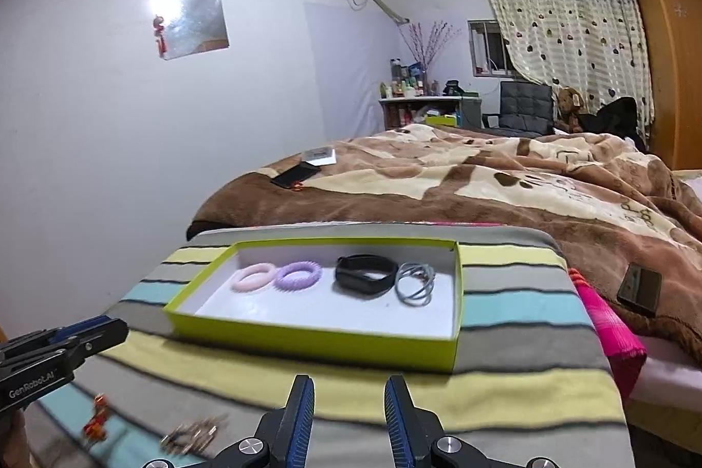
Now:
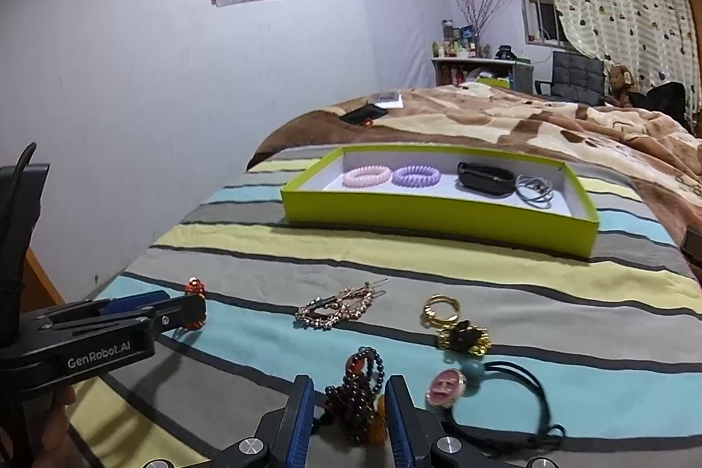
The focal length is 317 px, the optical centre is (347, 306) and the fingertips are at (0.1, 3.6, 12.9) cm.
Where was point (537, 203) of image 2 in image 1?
[415, 300]
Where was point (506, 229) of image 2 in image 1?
[359, 351]
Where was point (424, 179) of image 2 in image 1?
[303, 279]
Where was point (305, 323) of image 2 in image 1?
[167, 450]
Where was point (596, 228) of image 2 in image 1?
[457, 342]
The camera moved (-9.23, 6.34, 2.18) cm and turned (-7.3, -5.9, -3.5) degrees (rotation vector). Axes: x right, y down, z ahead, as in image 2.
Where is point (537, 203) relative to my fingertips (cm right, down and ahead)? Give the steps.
Same point in image 1: (415, 300)
Lens distortion: too large to triangulate
Depth by eye ≈ 25.8 cm
Right of the camera ≈ 18.6 cm
Down from the camera ≈ -10.1 cm
From the fingertips = (right, down, depth) − fingertips = (18.6, -10.1, 25.8) − (0.1, 3.6, 12.9) = (18.5, -13.7, 12.9) cm
Would the fingertips close on that exact spot? no
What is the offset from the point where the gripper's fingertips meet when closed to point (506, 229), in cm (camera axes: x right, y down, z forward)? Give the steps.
Same point in image 1: (359, 351)
Lens distortion: too large to triangulate
Depth by eye ≈ 21.2 cm
Right of the camera ≈ 12.0 cm
Down from the camera ≈ -5.8 cm
From the fingertips = (right, down, depth) − fingertips = (12.0, -5.8, 21.2) − (0.1, 3.6, 12.9) = (11.9, -9.4, 8.3) cm
Would the fingertips close on that exact spot? no
